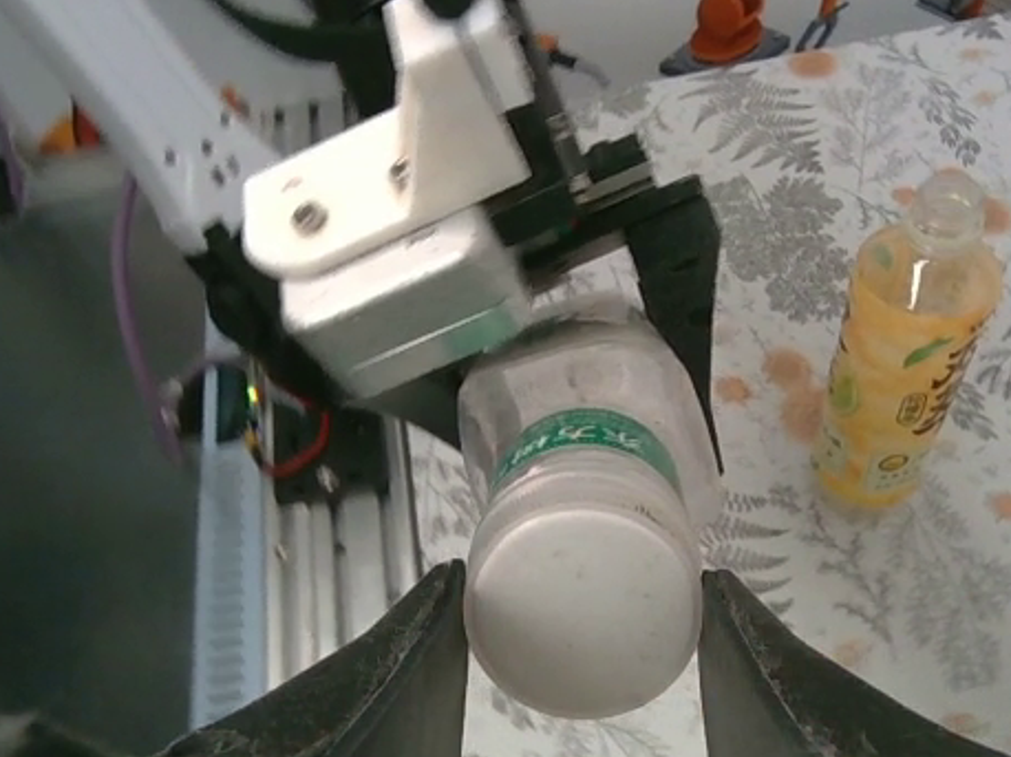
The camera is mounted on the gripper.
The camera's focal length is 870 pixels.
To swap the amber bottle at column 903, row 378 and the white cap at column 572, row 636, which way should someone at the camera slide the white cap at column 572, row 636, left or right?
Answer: right
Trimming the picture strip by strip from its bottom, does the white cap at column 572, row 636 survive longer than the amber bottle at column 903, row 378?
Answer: no
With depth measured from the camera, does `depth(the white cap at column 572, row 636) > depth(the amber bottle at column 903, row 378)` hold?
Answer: no
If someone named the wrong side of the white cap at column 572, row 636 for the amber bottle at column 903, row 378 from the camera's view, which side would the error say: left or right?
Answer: left
